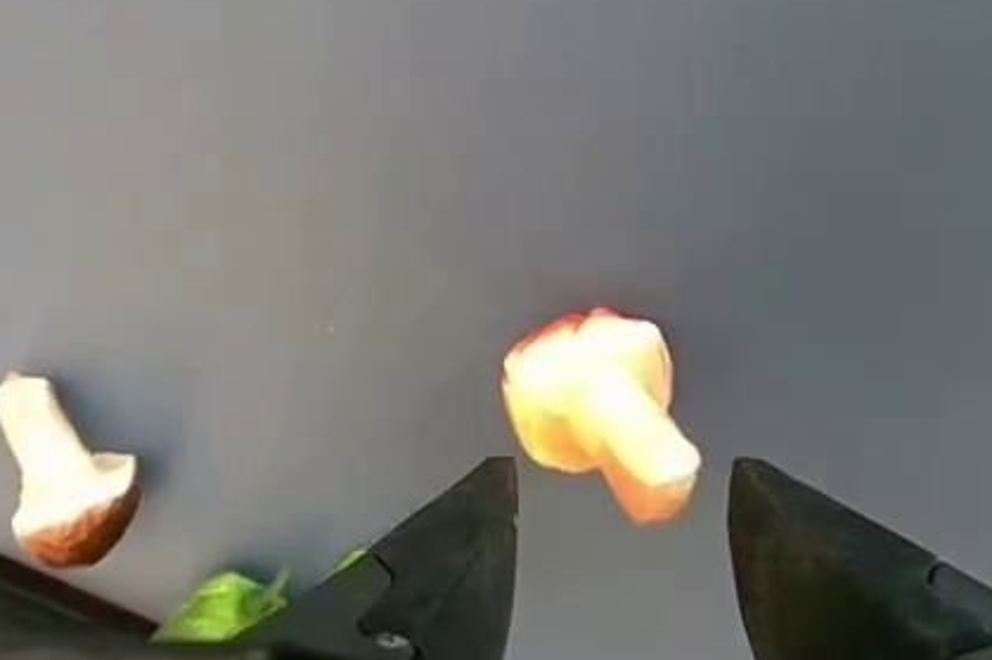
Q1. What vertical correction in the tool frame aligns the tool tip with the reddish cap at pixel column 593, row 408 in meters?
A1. 0.010 m up

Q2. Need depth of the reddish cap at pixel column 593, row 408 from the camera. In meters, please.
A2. 0.115 m

